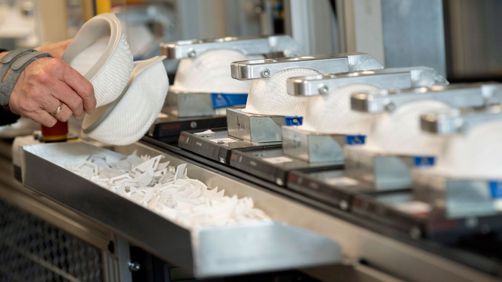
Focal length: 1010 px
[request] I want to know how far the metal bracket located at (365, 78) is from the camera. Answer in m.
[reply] 1.47
